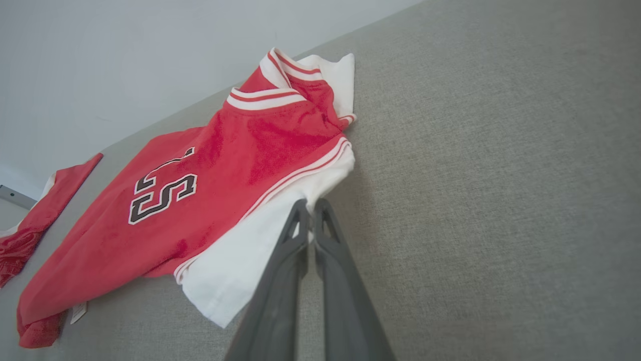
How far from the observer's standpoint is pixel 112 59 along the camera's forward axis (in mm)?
524

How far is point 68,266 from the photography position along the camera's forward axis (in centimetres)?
21.0

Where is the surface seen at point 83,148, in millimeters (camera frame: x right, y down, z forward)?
(-738, -99, 732)

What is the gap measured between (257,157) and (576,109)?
229 millimetres

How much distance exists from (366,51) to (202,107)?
259 mm

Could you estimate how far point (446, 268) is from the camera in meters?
0.136

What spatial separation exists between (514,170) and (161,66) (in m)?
0.667

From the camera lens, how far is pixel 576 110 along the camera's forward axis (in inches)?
6.05

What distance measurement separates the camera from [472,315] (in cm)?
12.1

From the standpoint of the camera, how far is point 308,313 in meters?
0.149

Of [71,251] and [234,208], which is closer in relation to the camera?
[234,208]

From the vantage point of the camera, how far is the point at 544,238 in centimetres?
12.5

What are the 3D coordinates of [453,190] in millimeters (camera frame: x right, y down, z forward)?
(86, 7, 156)

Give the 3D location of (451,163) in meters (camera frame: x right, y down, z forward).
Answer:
(0.090, -0.011, 0.166)

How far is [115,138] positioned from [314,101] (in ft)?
2.533

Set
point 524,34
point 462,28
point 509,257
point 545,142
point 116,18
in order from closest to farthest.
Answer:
point 509,257 → point 545,142 → point 524,34 → point 462,28 → point 116,18

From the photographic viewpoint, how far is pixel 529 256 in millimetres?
124

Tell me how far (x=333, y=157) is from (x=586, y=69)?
198 mm

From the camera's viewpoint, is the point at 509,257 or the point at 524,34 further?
the point at 524,34

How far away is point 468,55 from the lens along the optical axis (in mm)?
217

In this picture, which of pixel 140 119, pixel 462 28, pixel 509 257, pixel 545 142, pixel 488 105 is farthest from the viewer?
pixel 140 119

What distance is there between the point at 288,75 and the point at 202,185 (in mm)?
123
